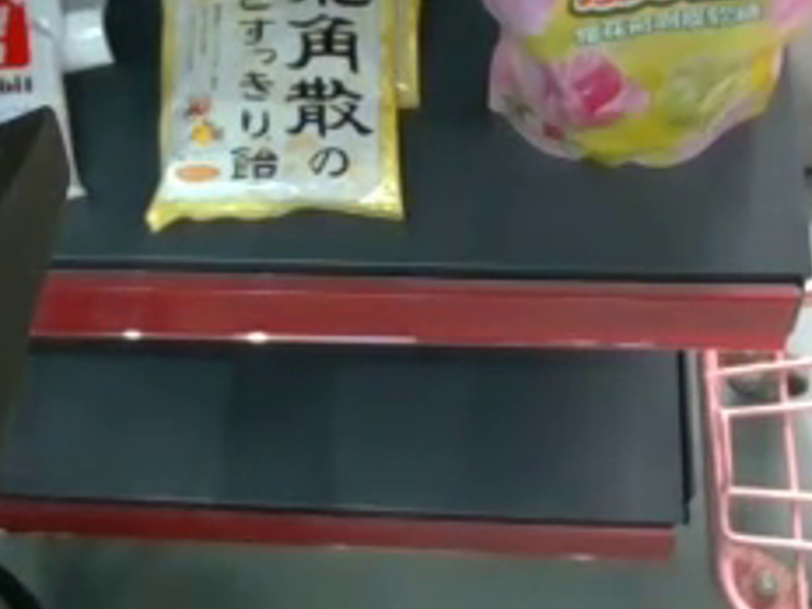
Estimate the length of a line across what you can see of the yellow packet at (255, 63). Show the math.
True size ≈ 12.2 cm
Opposite edges: (162, 63), (393, 63)
Apparent size = 393 − 162 = 231 px
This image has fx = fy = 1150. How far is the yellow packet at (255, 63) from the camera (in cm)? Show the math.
Distance from the camera = focal length × true size ÷ apparent size = 1150 × 12.2 ÷ 231 = 60.7 cm
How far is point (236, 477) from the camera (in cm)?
94.6
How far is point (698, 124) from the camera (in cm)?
58.7
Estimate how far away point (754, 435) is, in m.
0.999
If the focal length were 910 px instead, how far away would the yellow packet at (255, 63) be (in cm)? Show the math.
Distance from the camera = focal length × true size ÷ apparent size = 910 × 12.2 ÷ 231 = 48.1 cm
